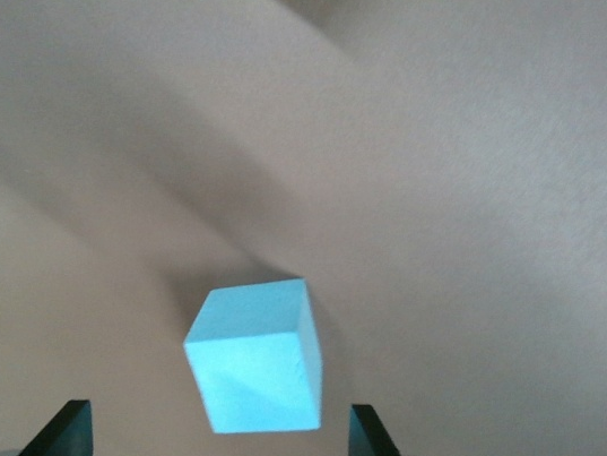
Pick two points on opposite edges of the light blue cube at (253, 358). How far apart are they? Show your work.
Physical span ≈ 8.2 cm
Edges: (244, 285), (262, 431)
Span in the image = √((262 - 244)² + (431 - 285)²) = 147 px
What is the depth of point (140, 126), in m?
0.24
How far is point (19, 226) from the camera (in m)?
0.28
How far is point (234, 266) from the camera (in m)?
0.26
